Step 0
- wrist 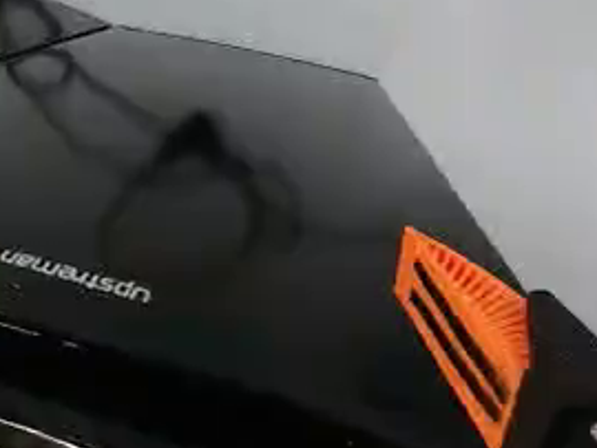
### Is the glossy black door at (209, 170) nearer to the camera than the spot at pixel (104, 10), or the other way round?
The glossy black door at (209, 170)

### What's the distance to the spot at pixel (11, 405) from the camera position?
183 millimeters

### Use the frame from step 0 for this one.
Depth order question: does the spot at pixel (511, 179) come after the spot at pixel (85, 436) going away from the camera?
Yes

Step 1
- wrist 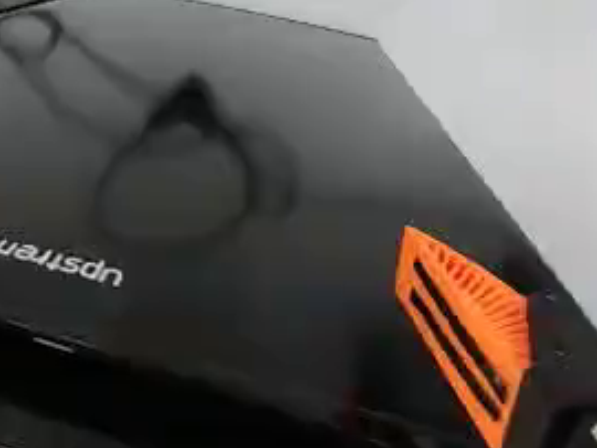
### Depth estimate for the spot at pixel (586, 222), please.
1028 millimeters

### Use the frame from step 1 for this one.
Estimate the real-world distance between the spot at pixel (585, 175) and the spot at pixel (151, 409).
975 millimeters

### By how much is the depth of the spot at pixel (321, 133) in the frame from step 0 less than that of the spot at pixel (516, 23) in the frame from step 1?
351 millimeters

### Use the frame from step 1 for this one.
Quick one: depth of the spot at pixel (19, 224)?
200 millimeters

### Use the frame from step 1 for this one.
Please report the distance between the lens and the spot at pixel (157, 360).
172 millimeters

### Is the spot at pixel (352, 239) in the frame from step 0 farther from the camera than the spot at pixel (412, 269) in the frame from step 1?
Yes

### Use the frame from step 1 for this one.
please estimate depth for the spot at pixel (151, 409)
173 millimeters

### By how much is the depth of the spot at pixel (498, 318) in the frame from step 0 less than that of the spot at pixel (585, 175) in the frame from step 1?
840 millimeters

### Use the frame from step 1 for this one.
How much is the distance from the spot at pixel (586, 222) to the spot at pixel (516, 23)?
371 millimeters

